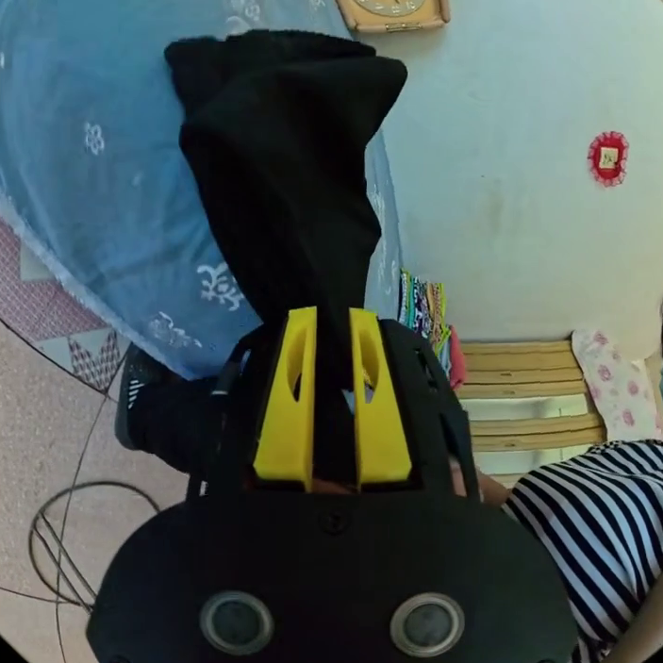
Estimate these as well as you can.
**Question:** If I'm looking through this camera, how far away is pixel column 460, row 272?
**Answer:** 5.7 feet.

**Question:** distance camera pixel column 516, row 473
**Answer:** 5.5 feet.

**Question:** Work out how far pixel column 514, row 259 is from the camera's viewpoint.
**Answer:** 5.0 feet.

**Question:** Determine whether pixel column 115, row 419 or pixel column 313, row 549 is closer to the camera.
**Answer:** Pixel column 313, row 549.

